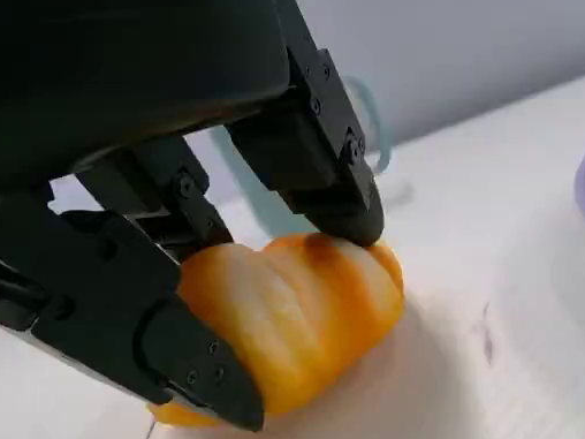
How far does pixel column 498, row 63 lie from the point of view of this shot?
About 0.395 m from the camera.
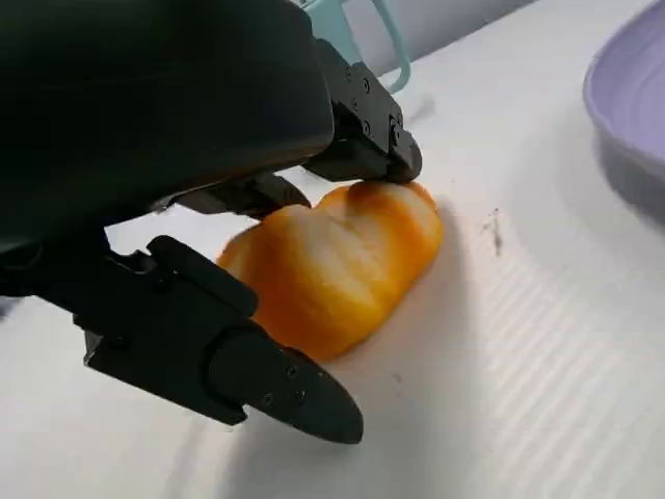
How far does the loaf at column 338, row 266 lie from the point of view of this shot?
About 0.140 m from the camera.
